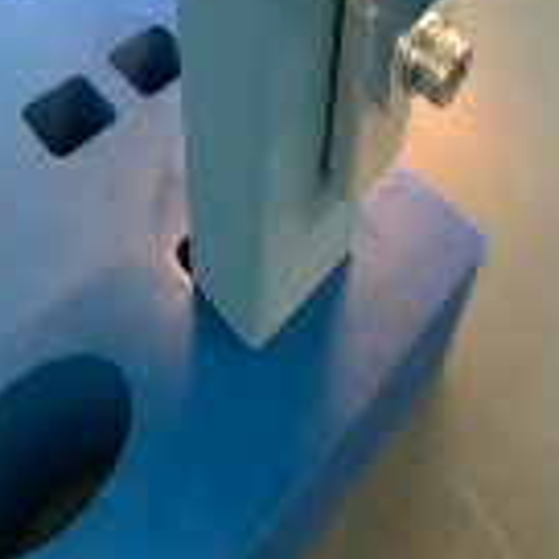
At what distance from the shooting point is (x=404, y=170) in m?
0.196

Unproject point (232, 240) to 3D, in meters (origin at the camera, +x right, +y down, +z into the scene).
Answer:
(-0.011, -0.007, 0.144)

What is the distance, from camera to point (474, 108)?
11.48 inches

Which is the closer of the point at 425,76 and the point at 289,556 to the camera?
the point at 425,76

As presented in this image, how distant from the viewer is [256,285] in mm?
147

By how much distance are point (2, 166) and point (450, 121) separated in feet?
0.620

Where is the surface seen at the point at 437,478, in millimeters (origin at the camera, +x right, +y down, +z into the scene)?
(49, 47, 205)

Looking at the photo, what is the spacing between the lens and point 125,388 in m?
0.159

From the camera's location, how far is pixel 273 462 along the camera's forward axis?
149 mm

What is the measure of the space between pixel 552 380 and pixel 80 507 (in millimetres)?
159

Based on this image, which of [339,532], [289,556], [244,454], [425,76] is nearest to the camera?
[425,76]

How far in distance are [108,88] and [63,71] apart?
0.016m

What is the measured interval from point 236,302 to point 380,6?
6.6 centimetres

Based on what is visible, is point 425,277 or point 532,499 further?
point 532,499

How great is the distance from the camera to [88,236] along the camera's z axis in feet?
0.573

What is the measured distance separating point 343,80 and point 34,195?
0.330 ft

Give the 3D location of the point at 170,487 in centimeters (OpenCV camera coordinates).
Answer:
(-2.4, 3.4, 14.4)

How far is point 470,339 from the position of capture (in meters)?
0.231

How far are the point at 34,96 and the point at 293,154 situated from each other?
0.358 ft

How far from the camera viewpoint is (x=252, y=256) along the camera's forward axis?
0.466 ft

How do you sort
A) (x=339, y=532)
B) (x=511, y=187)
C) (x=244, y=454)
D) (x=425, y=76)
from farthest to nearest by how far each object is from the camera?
1. (x=511, y=187)
2. (x=339, y=532)
3. (x=244, y=454)
4. (x=425, y=76)

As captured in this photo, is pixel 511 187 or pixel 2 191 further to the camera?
pixel 511 187

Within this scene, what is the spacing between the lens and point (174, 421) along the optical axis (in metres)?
0.151
